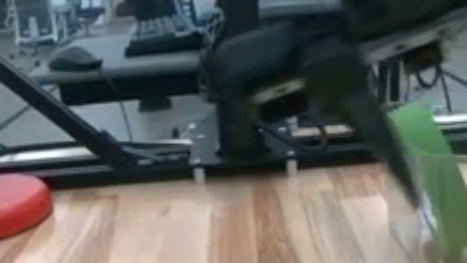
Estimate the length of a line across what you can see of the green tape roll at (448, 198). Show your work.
Actual size ≈ 11.1 cm
Opposite edges: (411, 104), (462, 247)
Apparent size = √((462 − 411)² + (247 − 104)²) = 152 px
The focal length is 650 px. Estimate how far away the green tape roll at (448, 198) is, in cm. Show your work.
Depth = focal length × actual size ÷ apparent size = 650 × 11.1 ÷ 152 = 47.5 cm
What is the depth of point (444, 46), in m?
0.350
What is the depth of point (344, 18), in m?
0.304
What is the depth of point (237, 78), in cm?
30.2
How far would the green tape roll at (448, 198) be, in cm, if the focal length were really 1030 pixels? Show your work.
Depth = focal length × actual size ÷ apparent size = 1030 × 11.1 ÷ 152 = 75.2 cm
